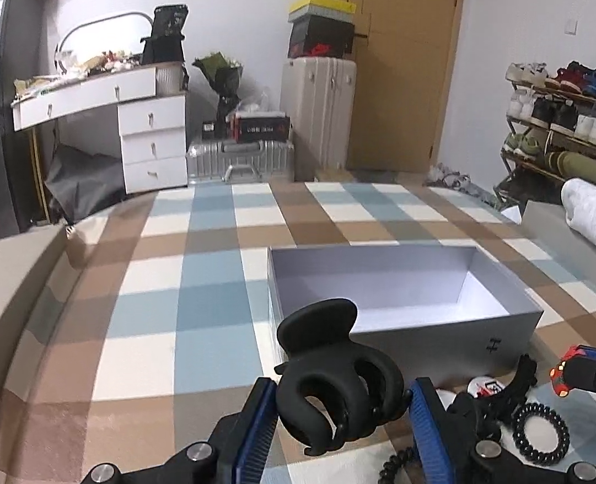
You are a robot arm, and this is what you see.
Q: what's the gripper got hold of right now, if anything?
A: It's holding a black claw hair clip between its jaws.
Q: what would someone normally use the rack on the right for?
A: storing shoes
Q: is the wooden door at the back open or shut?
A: The wooden door looks shut.
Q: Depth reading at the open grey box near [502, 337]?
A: 19.0cm.
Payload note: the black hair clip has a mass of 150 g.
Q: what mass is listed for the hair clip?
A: The hair clip's listed mass is 150 g.
